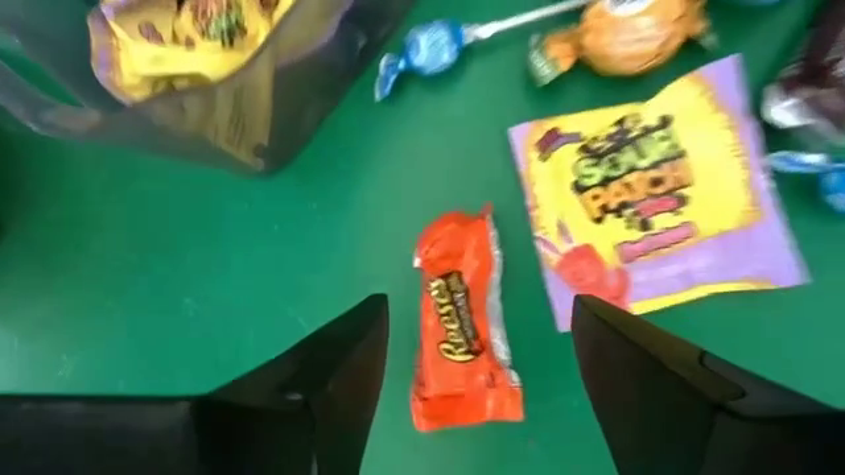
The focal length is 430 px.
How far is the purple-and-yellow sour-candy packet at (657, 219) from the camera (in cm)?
15.4
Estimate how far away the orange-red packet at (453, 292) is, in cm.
15.4
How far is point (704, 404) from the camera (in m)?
0.059
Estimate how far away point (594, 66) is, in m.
0.157
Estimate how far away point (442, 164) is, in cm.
17.1
